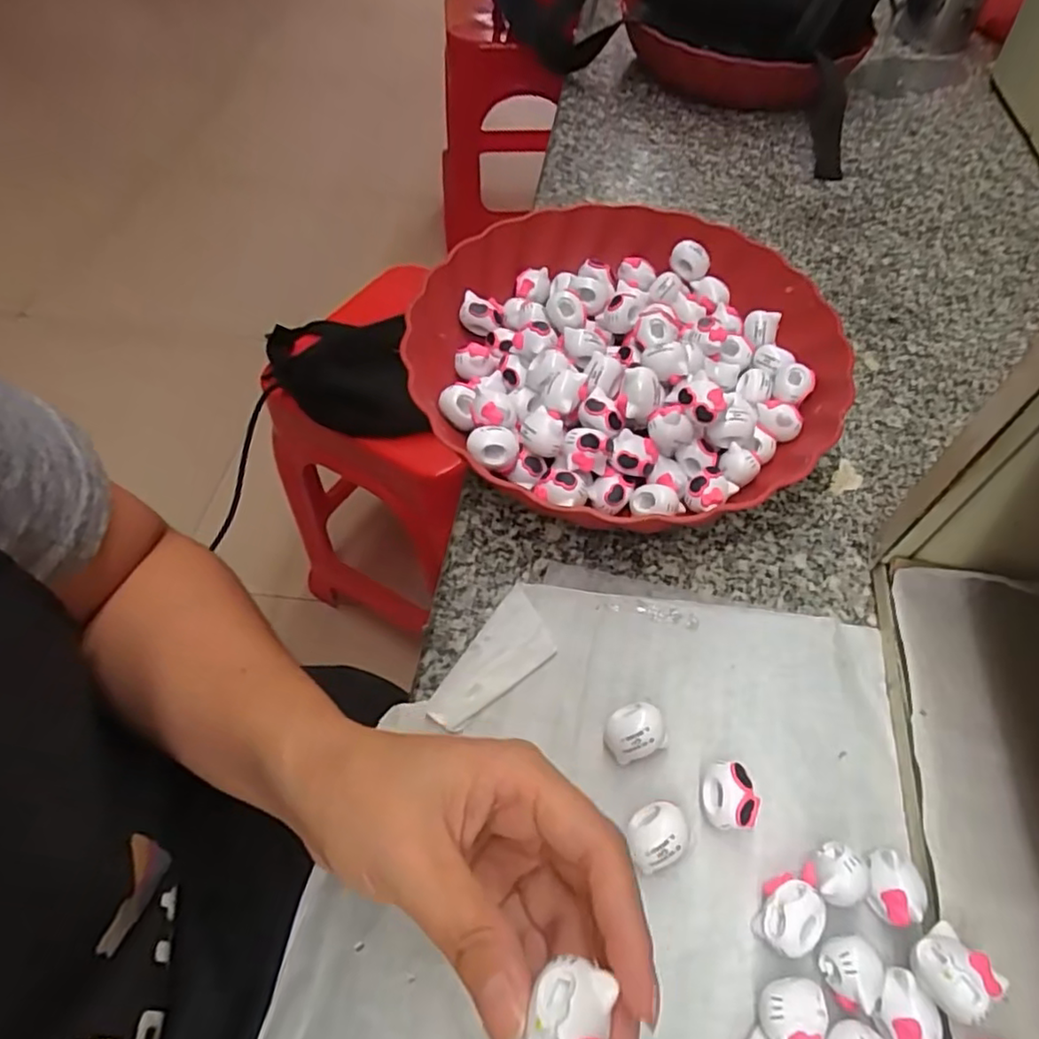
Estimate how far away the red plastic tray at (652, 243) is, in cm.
38.0
